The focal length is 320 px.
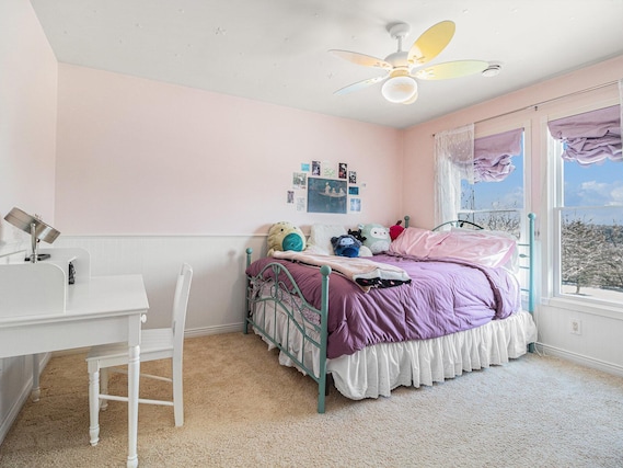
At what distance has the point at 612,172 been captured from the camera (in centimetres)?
263

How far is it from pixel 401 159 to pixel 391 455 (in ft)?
11.7

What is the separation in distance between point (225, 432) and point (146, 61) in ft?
8.96

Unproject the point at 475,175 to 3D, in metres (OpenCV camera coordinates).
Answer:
(1.76, -0.62, 3.55)

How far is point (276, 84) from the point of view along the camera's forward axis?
2.98 metres

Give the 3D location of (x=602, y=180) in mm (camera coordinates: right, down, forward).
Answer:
(2329, -430, 2689)

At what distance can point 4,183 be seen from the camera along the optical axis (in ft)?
5.11

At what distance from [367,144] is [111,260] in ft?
10.2

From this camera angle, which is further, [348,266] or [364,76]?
[364,76]

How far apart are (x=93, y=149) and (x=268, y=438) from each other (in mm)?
2600

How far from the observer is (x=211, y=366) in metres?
2.42

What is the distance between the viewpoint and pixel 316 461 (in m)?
1.47

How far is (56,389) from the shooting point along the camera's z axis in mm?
1994

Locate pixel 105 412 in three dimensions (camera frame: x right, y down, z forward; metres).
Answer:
(-1.16, 1.01, 1.77)

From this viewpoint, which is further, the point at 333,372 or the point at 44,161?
the point at 44,161

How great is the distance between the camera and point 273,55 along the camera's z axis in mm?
2470

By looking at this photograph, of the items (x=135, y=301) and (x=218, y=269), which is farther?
(x=218, y=269)

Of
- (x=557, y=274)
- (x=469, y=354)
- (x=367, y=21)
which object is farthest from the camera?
(x=557, y=274)

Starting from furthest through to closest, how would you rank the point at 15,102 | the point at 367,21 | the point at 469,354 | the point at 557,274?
the point at 557,274 → the point at 469,354 → the point at 367,21 → the point at 15,102

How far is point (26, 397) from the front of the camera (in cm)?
186

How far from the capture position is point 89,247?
2635 millimetres

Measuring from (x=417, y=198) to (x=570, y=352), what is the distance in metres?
2.14

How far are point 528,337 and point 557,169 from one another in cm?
148
